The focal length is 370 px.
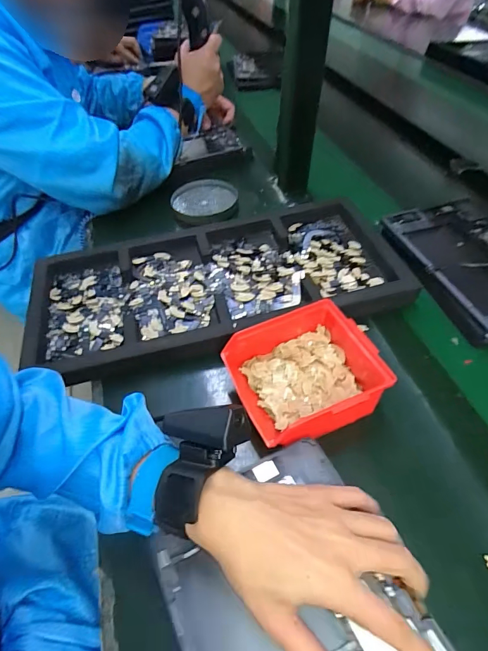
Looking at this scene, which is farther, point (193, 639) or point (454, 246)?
point (454, 246)

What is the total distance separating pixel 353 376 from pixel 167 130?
1.680 ft

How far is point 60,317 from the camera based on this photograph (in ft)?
1.546

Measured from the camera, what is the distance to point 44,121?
50.9cm

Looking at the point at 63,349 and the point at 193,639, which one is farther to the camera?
the point at 63,349

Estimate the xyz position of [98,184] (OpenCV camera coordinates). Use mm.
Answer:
(-225, -217, 570)

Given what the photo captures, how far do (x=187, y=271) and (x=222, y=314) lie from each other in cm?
11.0

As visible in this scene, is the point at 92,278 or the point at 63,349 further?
the point at 92,278

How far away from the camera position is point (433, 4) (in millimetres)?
1399

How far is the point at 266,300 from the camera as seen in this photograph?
48.4cm

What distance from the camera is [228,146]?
0.753m

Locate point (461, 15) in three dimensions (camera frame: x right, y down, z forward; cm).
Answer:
(84.4, -120.8, 151.9)

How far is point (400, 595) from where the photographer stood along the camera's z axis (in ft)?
0.880

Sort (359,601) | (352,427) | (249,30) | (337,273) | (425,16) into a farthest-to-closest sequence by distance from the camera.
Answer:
(249,30) > (425,16) > (337,273) > (352,427) > (359,601)

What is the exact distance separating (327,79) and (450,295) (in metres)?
0.860

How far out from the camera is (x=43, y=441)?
299mm

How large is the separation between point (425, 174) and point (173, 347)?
0.633m

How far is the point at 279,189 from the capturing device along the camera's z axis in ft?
2.228

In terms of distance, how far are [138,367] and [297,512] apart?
0.242 metres

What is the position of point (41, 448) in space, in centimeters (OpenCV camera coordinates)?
(-16.9, 10.3, 30.0)

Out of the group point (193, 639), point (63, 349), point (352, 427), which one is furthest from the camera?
point (63, 349)

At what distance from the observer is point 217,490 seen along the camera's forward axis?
0.260m

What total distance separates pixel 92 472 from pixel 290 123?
52.9cm
